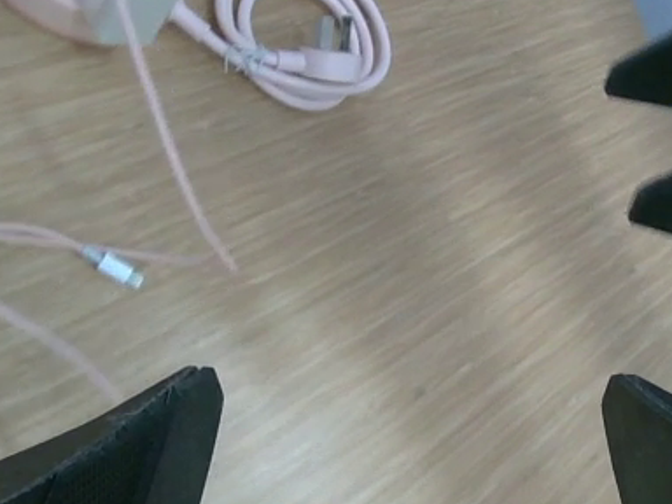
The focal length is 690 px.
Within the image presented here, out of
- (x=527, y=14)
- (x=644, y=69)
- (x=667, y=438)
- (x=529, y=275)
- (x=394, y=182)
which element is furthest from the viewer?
(x=527, y=14)

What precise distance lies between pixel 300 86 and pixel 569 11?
0.285 meters

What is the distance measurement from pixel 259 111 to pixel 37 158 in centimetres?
11.9

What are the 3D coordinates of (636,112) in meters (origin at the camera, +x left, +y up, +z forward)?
(-0.260, 0.121, 0.577)

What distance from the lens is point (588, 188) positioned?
1.729 ft

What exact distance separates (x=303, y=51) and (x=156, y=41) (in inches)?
3.02

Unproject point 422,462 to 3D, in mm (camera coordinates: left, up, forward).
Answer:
(-52, -127, 403)

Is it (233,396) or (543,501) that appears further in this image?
(543,501)

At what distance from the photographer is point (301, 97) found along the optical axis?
1.340 feet

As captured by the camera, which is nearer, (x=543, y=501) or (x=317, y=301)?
(x=317, y=301)

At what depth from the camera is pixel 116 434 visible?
0.358 ft

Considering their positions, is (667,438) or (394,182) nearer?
(667,438)

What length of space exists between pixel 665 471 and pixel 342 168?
1.086 ft

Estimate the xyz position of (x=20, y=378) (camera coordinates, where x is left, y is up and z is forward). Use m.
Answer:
(0.138, -0.056, 0.317)

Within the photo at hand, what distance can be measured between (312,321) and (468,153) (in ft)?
0.561

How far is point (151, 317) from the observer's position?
0.349m

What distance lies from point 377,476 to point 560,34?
1.242 feet

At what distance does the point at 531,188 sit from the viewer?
49.6 cm

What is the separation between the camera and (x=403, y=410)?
1.328 ft

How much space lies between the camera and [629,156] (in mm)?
560

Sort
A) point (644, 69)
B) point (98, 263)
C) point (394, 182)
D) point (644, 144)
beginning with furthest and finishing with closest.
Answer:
point (644, 144) → point (394, 182) → point (98, 263) → point (644, 69)

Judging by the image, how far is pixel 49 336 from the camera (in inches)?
12.83

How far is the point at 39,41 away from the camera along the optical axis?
354 mm
